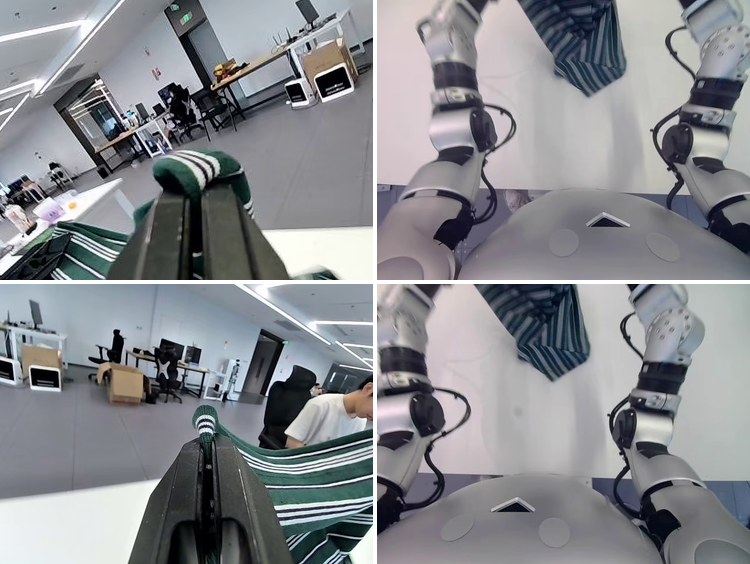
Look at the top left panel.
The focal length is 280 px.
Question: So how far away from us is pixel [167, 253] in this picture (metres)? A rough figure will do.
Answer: 0.06 metres

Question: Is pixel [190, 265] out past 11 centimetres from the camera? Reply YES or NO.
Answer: NO

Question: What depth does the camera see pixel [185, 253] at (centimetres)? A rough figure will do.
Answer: 7 centimetres

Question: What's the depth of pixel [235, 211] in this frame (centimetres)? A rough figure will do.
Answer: 7 centimetres

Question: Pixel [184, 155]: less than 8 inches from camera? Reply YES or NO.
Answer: YES

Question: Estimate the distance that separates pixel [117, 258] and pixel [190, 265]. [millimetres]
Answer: 17 millimetres

